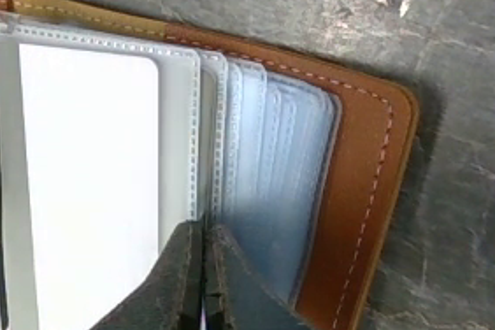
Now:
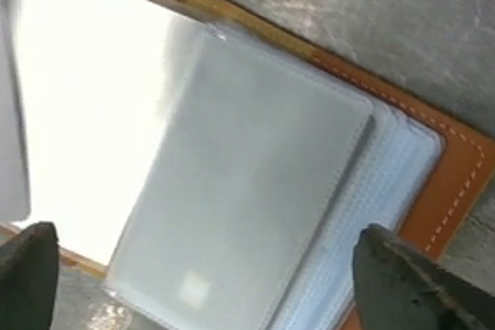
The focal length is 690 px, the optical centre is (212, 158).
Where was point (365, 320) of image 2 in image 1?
on the gripper
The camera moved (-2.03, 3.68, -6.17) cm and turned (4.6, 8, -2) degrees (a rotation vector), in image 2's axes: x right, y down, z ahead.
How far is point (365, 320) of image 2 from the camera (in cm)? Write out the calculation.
Same point in image 1: it moves with the camera, so can't triangulate
Estimated depth ≈ 13.6 cm
